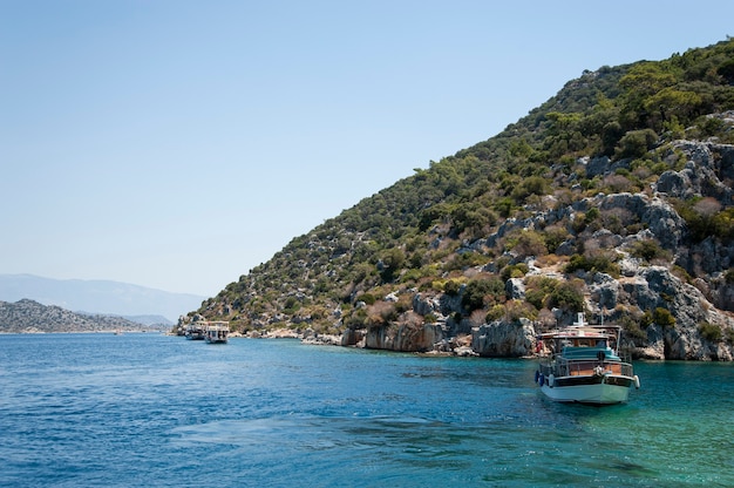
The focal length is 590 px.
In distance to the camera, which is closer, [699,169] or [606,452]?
[606,452]

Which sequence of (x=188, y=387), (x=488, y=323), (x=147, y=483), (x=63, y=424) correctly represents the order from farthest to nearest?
(x=488, y=323), (x=188, y=387), (x=63, y=424), (x=147, y=483)

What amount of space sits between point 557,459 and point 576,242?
59.5m

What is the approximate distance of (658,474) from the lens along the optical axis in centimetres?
2078

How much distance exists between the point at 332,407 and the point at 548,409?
12.7 meters

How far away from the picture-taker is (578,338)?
4003 centimetres

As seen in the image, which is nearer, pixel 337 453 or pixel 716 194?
pixel 337 453

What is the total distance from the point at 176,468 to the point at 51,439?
30.1ft

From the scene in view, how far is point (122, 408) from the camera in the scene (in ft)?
119

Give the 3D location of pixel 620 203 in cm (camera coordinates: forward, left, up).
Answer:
(7712, -3327, 530)

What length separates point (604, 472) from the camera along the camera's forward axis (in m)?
21.1

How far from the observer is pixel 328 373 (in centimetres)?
5469

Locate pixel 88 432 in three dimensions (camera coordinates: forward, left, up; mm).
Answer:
(29406, 13916, -9404)

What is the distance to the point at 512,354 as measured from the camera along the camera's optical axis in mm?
67750

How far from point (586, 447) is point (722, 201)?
62.3 m

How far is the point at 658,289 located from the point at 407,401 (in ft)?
132

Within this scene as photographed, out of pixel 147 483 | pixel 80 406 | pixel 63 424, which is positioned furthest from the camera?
pixel 80 406

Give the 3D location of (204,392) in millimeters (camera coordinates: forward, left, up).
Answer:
(43719, 12065, -11020)

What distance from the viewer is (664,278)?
6431 centimetres

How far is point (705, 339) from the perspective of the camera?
6175 cm

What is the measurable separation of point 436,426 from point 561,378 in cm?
1058

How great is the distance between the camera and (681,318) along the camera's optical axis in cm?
6241

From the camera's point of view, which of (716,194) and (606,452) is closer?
(606,452)
